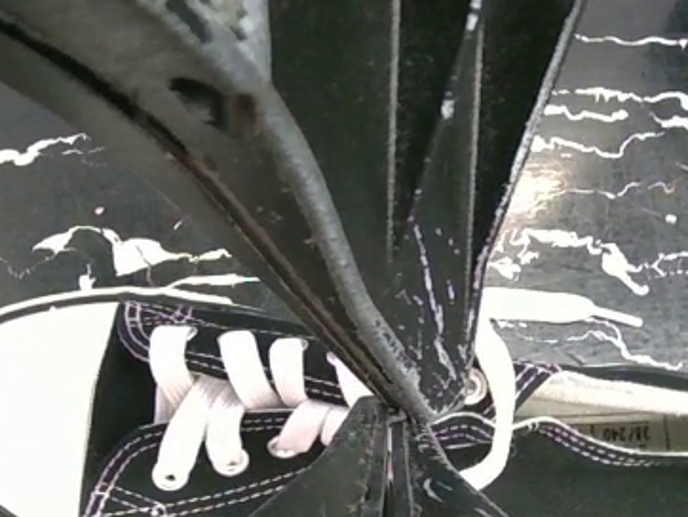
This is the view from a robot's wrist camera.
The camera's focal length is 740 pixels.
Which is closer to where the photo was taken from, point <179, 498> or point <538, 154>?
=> Point <179, 498>
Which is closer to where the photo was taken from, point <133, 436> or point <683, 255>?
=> Point <133, 436>
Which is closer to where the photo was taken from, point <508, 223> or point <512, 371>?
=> Point <512, 371>
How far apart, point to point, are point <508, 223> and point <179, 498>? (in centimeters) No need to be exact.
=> 15 centimeters
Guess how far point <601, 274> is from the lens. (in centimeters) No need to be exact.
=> 27 centimeters
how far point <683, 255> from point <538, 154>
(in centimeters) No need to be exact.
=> 7 centimeters
